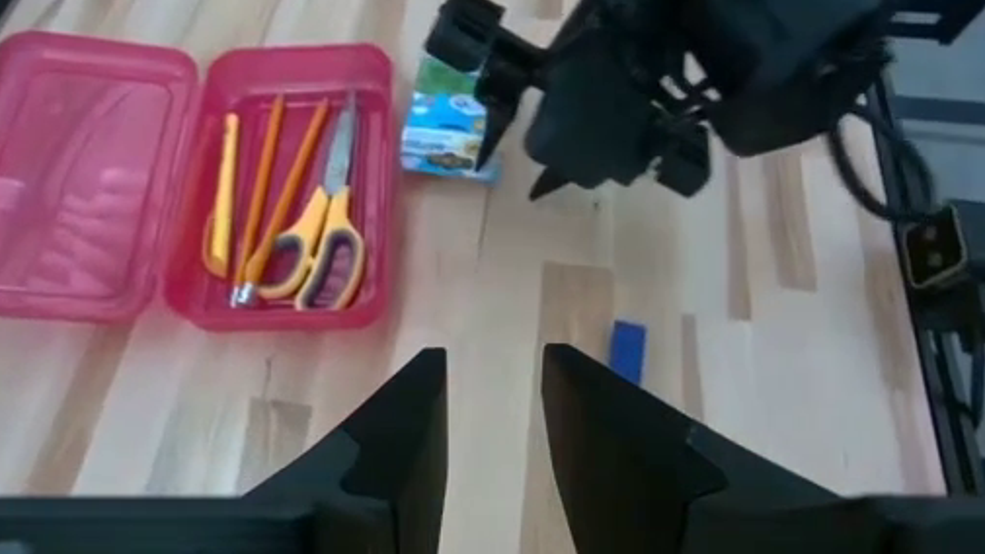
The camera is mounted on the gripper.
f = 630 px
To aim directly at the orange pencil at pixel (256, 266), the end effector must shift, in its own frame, down.
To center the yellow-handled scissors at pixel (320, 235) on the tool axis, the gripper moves 88 mm to the left and 74 mm down.
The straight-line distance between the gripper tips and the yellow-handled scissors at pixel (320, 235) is 338 mm.
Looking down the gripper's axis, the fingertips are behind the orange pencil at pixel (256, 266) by 296 mm.
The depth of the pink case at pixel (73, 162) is 436 mm.
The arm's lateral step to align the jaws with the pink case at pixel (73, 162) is 262 mm to the left.
